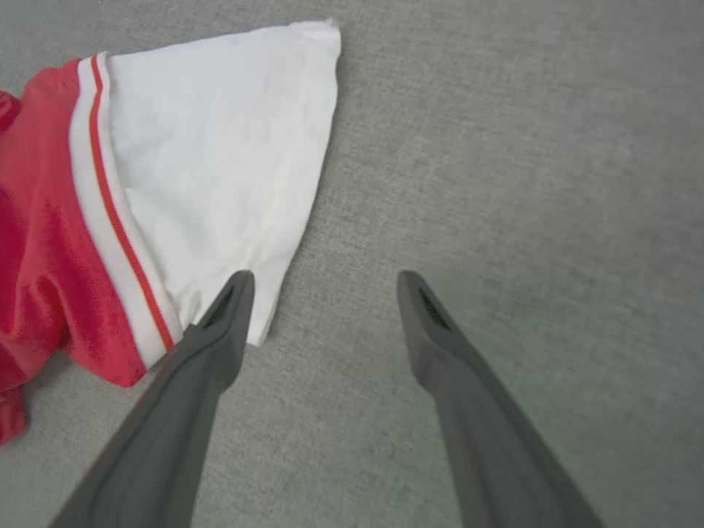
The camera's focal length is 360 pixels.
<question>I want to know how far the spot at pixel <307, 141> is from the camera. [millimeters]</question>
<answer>about 144 mm</answer>
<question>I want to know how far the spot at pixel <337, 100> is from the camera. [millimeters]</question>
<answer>about 148 mm</answer>
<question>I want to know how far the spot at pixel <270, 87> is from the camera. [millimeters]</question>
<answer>about 151 mm</answer>
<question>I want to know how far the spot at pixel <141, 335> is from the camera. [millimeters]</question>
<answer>about 131 mm</answer>
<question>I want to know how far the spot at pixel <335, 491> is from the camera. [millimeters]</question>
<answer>about 129 mm</answer>
